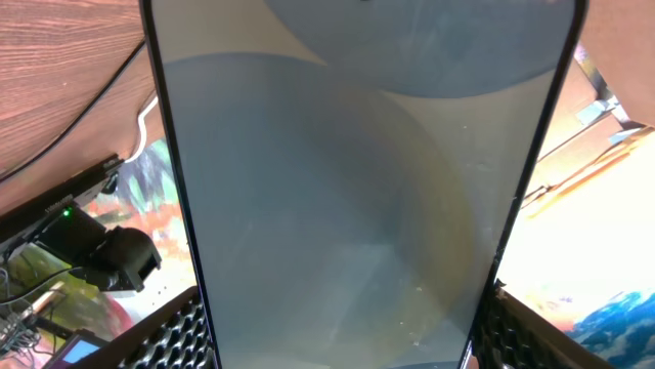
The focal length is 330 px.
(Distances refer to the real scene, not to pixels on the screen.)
Distance (the spot at pixel x=134, y=205, the spot at pixel x=265, y=92):
125.7 cm
the spot at pixel x=583, y=115 depth (from camera):
85.8 cm
more distant of the spot at pixel x=316, y=35 / the spot at pixel x=128, y=230:
the spot at pixel x=128, y=230
the spot at pixel x=33, y=82 depth value:
26.4 cm
viewer distance to the spot at pixel x=265, y=92:
6.5 cm
